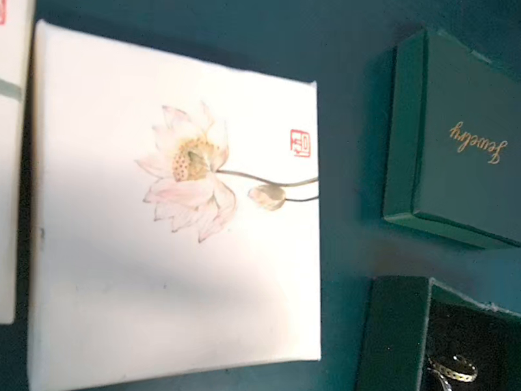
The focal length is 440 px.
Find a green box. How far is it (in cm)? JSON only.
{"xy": [455, 183], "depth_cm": 20.0}
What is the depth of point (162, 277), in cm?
11.9
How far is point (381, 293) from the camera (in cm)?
19.3
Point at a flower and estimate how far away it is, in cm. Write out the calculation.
Location: (190, 196)
Endpoints: (176, 108), (192, 226)
Span in pixels = sqrt((192 - 176)**2 + (226 - 108)**2) = 119 px
Real span ~ 3.2 cm
Distance from the camera = focal length * real span / span in pixels = 440 * 3.2 / 119 = 11.8 cm
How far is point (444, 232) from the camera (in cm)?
21.6
